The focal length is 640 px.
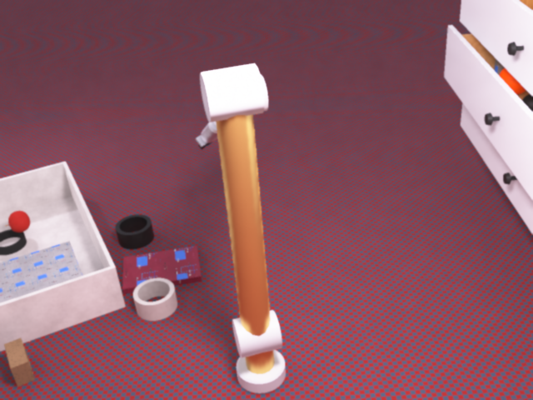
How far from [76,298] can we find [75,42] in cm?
220.8

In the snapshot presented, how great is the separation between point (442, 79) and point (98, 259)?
1.569 metres

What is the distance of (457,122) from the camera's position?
222.3cm

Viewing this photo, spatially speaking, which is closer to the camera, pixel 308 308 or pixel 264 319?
pixel 264 319

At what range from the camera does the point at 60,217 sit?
6.180 ft

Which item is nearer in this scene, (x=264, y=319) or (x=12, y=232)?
(x=264, y=319)

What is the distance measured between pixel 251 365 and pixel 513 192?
0.727 m

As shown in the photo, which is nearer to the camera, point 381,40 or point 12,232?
point 12,232

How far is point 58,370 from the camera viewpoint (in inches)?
53.96

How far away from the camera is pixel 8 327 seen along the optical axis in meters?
1.415

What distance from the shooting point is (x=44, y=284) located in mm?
1523

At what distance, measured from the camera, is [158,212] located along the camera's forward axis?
1872mm

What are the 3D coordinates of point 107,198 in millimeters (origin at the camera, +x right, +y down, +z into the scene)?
(-491, -4, 1962)

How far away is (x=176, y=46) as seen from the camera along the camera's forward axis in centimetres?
315.1

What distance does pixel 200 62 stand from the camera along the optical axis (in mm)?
2934

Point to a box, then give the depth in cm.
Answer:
(19, 362), 132.3 cm

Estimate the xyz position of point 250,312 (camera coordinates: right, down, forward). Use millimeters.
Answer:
(-30, 209, 1182)

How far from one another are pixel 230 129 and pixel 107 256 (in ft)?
2.200
